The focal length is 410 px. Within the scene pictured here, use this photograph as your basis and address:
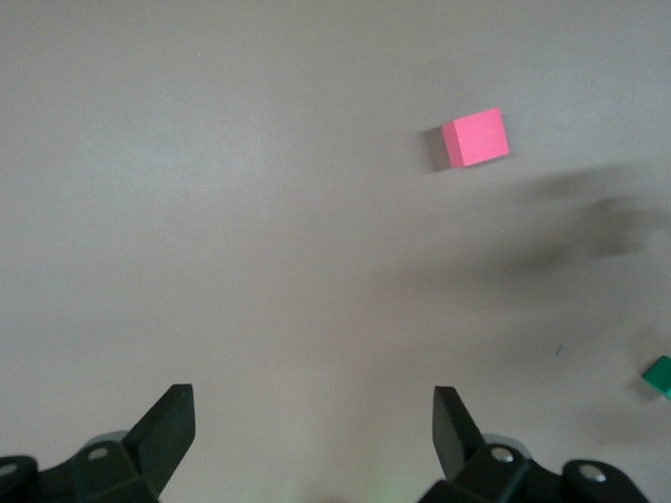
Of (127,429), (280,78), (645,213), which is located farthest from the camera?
(127,429)

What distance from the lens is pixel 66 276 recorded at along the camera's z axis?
59.8 cm

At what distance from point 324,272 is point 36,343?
1.501 feet

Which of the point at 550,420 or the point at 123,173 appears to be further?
the point at 550,420

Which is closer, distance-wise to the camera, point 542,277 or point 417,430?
point 542,277

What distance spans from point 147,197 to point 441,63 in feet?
1.473

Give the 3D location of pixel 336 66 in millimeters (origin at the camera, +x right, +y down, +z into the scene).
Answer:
(-4, -255, 544)

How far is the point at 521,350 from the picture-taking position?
0.624 meters

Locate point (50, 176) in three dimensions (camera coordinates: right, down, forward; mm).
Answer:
(-408, -113, 571)

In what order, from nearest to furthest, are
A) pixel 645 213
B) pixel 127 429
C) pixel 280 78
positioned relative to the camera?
1. pixel 280 78
2. pixel 645 213
3. pixel 127 429

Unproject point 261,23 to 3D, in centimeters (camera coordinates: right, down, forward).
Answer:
(-10.2, -30.7, 53.3)

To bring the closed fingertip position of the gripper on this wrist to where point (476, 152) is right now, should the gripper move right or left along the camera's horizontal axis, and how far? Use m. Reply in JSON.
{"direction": "right", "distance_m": 0.183}

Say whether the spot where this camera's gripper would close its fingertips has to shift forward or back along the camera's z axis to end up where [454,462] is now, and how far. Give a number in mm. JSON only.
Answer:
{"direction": "back", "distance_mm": 39}

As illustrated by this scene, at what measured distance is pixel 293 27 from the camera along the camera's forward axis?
1.754ft

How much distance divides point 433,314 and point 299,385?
0.234 m

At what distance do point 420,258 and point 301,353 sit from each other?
9.13 inches

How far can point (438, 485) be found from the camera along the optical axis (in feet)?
0.279

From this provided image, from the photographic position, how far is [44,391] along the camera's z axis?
63.4cm

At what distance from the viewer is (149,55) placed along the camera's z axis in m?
0.540

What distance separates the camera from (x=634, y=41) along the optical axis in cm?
53.9

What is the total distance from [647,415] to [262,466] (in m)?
0.626

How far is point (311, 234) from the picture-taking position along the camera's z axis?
588 millimetres

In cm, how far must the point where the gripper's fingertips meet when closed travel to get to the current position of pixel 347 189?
44.1

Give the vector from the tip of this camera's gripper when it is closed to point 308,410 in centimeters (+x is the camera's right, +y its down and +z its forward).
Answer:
(-3.7, 18.2, 47.8)

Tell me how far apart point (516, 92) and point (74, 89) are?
0.602 metres

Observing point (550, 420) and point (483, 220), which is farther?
point (550, 420)

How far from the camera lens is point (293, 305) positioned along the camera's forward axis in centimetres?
60.8
